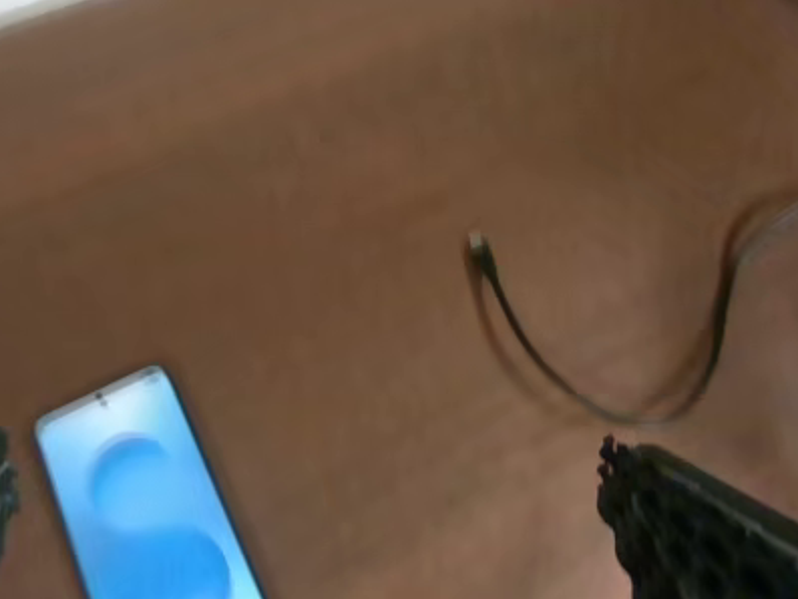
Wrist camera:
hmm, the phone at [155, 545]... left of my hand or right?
left
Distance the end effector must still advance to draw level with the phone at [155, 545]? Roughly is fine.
approx. 6 inches
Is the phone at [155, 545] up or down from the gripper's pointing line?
down
